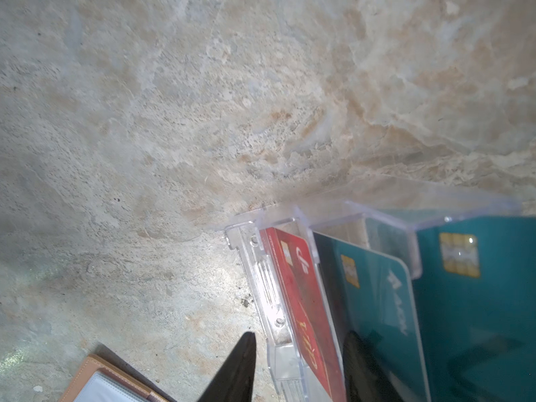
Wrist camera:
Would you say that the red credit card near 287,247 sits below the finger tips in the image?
no
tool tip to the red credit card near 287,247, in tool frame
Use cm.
left: 0.2 / up: 3.0 / forward: 2.3
